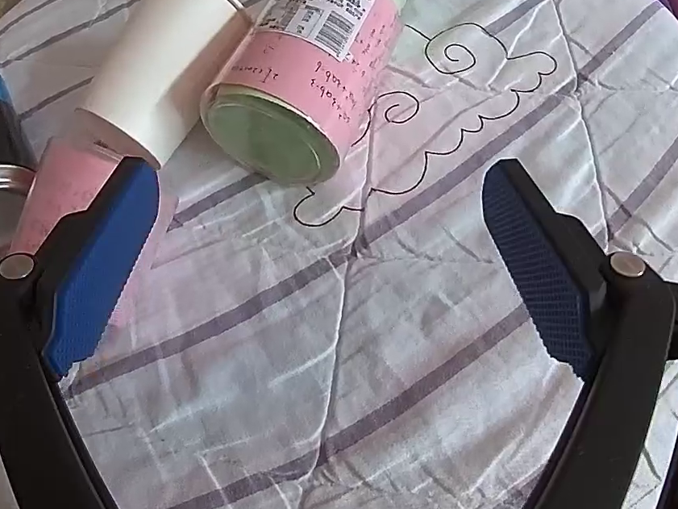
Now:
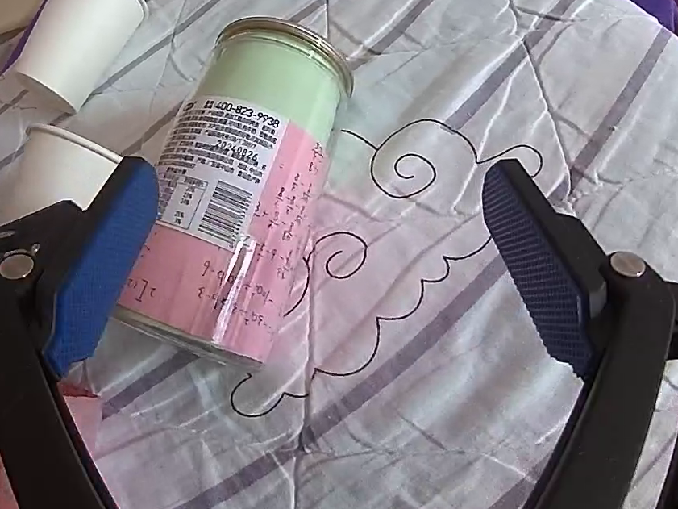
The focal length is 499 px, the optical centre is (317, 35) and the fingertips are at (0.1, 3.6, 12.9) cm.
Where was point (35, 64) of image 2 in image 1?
out of view
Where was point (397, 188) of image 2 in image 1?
[445, 66]
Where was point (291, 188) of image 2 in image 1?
[379, 32]
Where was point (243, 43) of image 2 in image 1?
out of view
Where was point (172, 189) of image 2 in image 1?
[294, 12]
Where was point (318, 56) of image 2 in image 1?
out of view
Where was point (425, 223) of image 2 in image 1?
[465, 93]
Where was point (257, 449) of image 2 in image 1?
[314, 254]
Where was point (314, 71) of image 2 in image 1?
out of view
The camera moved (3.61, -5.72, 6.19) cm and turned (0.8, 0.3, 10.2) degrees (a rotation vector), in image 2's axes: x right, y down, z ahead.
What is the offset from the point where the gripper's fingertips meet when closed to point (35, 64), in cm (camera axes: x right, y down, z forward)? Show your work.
Match in image 1: out of view, so can't triangulate
Depth by eye ≈ 27.5 cm
Right of the camera ≈ -17.6 cm
Down from the camera ≈ 1.8 cm
From the fingertips = (right, down, depth) − fingertips = (-17.6, 1.8, 27.5) − (0.1, 3.6, 12.9) = (-17.7, -1.8, 14.6) cm
Between the fingers? no
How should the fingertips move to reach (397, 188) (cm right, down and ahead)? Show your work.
Match in image 1: (445, 66)
Lens distortion: small
Without the rotation = (445, 66) rotated by (-0.8, -0.3, -10.2) degrees = (446, 50)
Shift in y = 50 − 188 = -138 px
Pixels from centre = 50 − 35 = 15 px
Depth = (focal length × move down − pixels from centre × move ahead) ÷ shift = (499 × (-5.72) − 15 × 6.19) ÷ (-138) = (-2854.28 − 92.85) ÷ (-138) = -2947.13 ÷ (-138) = 21.4 cm
Right of the camera ≈ 3.5 cm
Down from the camera ≈ 6.8 cm
From the fingertips = (right, down, depth) − fingertips = (3.5, 6.8, 21.4) − (0.1, 3.6, 12.9) = (3.4, 3.2, 8.5) cm
Between the fingers? no
